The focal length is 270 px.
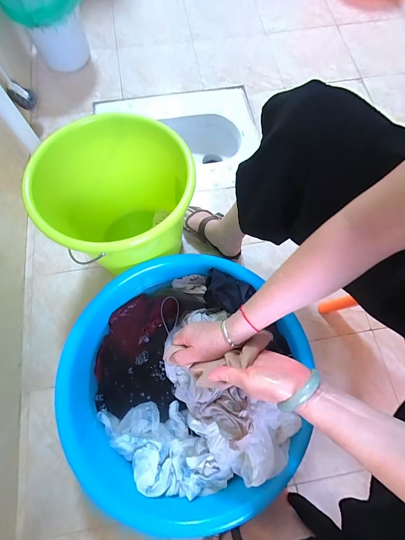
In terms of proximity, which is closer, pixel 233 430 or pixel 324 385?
pixel 233 430

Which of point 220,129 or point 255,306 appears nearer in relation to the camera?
point 255,306

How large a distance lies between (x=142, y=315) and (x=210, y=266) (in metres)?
0.20

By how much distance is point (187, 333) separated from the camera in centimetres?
61.0

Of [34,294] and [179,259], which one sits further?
[34,294]

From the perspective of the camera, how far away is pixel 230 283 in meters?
0.57

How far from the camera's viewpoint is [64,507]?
60.0cm

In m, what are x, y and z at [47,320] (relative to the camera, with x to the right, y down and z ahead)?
(-0.419, 0.136, 0.730)

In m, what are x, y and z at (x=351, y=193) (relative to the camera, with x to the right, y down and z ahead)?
(0.224, -0.114, 0.404)

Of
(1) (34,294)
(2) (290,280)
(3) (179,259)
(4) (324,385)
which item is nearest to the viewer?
(2) (290,280)

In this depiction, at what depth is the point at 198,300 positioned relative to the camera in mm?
651

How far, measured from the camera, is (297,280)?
337mm

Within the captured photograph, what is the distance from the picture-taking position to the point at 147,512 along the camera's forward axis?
1.517 ft

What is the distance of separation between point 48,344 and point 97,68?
1.02 metres

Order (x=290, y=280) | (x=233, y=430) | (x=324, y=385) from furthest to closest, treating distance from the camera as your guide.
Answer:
(x=324, y=385) → (x=233, y=430) → (x=290, y=280)

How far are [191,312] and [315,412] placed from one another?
0.36 meters

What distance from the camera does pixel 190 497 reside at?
1.649ft

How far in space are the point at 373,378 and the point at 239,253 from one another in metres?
0.46

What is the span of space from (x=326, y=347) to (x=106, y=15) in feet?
4.40

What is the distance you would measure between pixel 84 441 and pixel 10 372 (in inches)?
11.36

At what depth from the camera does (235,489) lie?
19.64 inches

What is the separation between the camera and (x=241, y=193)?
53.0cm

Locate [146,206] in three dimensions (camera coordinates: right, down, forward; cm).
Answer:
(-15.2, -17.2, 73.6)
